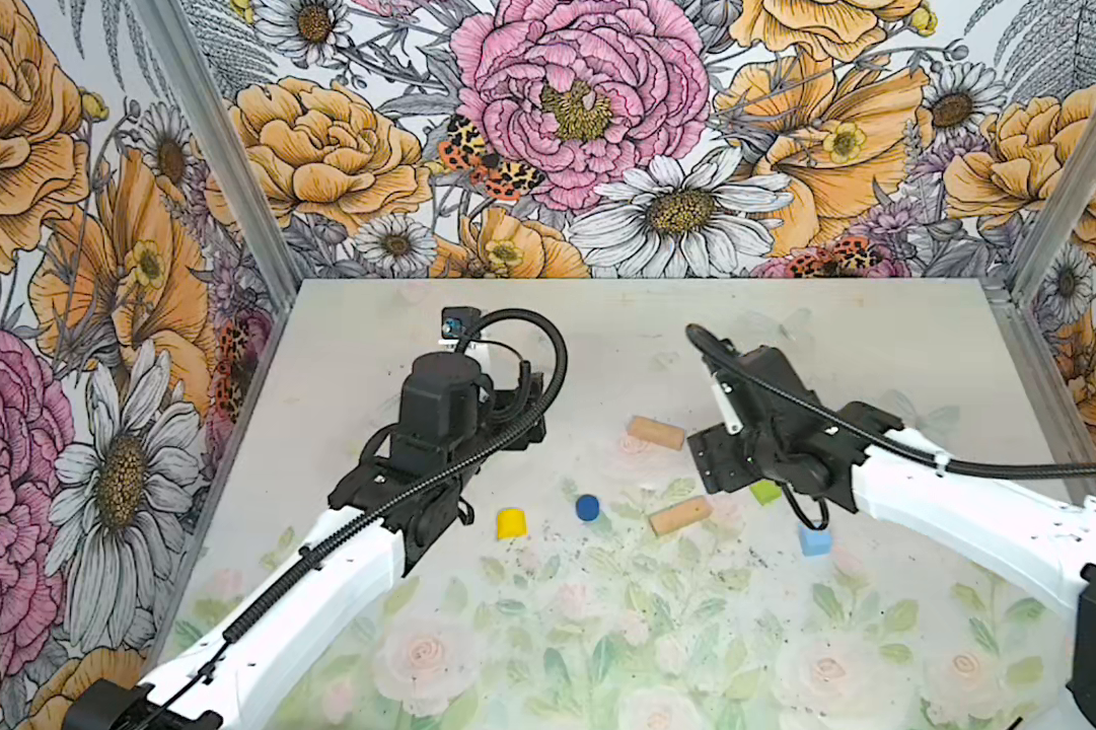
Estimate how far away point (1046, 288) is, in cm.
123.5
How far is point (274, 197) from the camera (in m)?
1.129
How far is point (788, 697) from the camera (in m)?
0.839
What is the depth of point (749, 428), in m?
0.698
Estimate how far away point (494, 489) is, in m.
0.995
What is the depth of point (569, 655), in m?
0.863
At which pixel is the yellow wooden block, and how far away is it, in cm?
(511, 522), 95.9 cm
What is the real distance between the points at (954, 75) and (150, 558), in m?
1.162
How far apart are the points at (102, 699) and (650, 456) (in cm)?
69.1
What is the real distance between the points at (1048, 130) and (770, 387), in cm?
70.2
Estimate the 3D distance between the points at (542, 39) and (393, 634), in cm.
73.4
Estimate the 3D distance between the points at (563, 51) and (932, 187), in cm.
57.8
